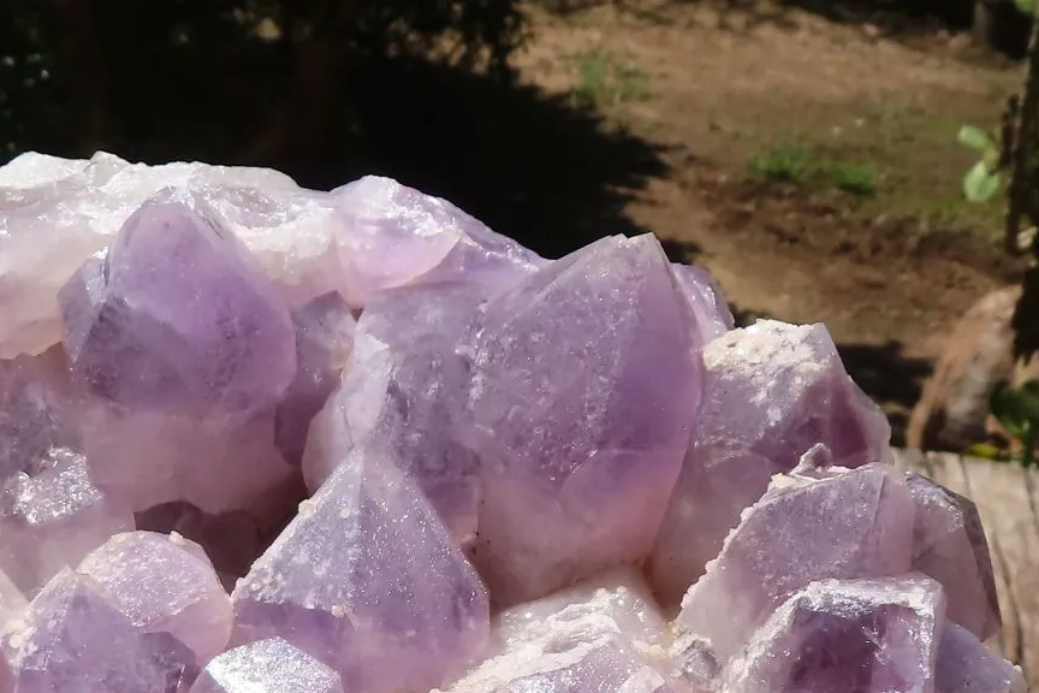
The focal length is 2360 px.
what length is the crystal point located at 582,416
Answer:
2 inches
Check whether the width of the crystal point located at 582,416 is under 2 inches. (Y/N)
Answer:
Y
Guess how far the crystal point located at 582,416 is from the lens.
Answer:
12 inches
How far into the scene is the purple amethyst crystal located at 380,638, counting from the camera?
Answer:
11 inches
